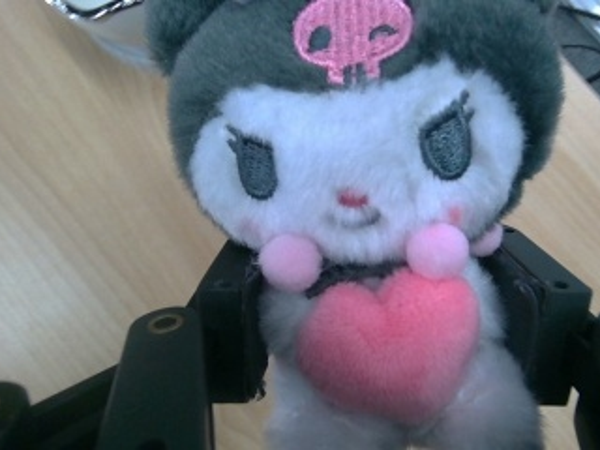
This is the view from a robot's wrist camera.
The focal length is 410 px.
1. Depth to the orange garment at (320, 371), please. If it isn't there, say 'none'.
none
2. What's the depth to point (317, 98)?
6.7 cm
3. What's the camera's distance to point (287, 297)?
8.0 cm
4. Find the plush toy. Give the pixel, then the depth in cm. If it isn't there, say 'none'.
(362, 233), 7.3 cm
